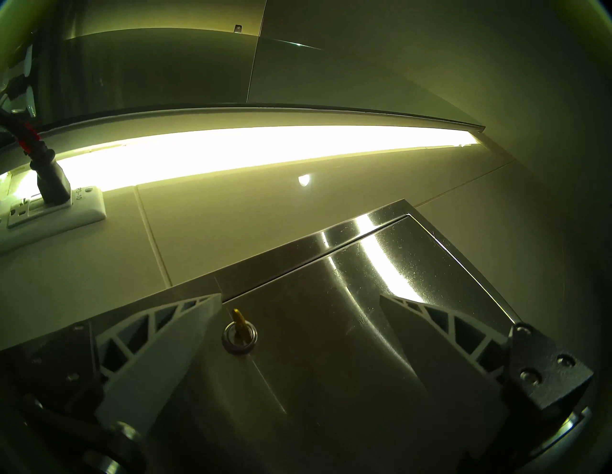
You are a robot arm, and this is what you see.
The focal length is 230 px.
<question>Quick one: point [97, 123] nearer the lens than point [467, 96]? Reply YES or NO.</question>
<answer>YES</answer>
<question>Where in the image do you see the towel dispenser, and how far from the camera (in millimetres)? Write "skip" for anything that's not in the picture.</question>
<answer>[331, 330], 166 mm</answer>
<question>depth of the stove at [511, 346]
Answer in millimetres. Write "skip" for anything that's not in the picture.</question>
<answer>skip</answer>
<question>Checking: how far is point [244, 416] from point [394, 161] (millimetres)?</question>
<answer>roughly 430 mm</answer>
